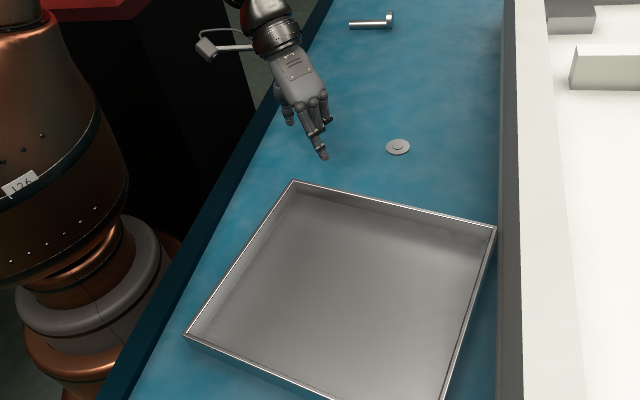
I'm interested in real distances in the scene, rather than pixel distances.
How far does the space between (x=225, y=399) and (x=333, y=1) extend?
925 millimetres

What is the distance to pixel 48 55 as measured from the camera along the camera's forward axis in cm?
67.2

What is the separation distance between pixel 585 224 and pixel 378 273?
0.234 m

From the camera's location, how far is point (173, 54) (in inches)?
41.85

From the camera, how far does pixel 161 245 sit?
3.529 ft

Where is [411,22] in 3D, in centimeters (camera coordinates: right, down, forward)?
(18.9, -36.7, 99.7)

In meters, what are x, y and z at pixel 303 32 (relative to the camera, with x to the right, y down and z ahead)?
(-0.035, -0.352, 1.014)

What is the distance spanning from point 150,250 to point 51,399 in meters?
0.820

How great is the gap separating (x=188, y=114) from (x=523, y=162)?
0.881 m

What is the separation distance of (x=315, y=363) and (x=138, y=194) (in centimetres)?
100.3

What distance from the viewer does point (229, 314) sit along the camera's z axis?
0.564 m

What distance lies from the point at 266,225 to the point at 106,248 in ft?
1.500

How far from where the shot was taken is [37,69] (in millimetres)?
654

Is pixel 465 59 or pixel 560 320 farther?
pixel 465 59

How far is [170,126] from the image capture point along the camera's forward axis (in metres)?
1.116

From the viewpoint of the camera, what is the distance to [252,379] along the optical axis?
0.510 m

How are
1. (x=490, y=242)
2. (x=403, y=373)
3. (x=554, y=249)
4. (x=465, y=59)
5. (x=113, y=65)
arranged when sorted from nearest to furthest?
(x=554, y=249) < (x=403, y=373) < (x=490, y=242) < (x=465, y=59) < (x=113, y=65)

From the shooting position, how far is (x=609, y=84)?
0.672 metres

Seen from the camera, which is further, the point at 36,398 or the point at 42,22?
the point at 36,398

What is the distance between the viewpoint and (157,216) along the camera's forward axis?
4.623 ft

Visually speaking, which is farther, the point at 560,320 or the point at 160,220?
the point at 160,220

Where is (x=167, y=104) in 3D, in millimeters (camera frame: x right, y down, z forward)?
(-338, -211, 1067)

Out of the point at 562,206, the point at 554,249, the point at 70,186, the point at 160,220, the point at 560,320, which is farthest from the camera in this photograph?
the point at 160,220
